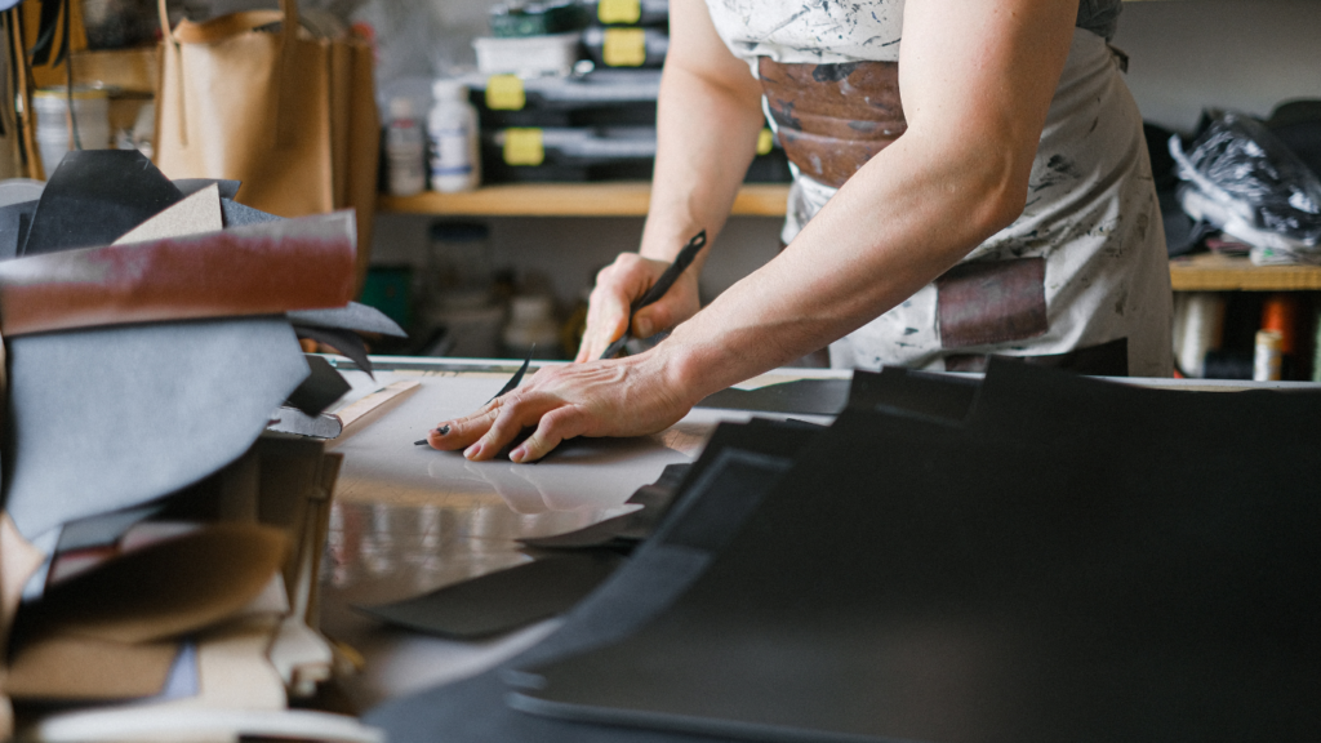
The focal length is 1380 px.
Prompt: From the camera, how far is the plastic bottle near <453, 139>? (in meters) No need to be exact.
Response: about 2.47 m

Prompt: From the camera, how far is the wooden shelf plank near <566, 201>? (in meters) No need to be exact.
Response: about 2.47 m

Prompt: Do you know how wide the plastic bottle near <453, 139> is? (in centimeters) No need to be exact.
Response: about 8 cm

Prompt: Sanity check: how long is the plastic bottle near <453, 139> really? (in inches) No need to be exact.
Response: about 8 in

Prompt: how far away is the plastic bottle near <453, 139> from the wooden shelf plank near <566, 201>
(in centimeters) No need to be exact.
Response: about 23 cm

